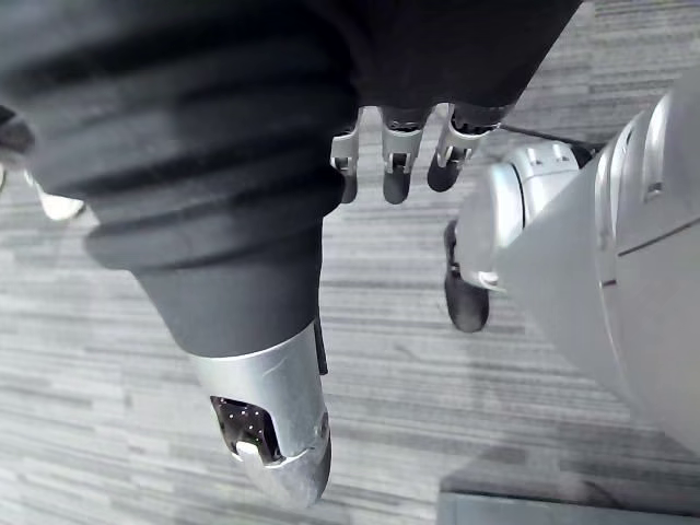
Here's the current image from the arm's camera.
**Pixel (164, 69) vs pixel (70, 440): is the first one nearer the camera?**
yep

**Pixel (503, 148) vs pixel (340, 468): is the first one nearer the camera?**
yep

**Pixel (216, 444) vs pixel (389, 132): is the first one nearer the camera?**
nope

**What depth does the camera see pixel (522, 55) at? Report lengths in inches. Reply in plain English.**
3 in, roughly.

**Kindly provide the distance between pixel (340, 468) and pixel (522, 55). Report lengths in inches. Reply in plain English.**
Roughly 30 in.

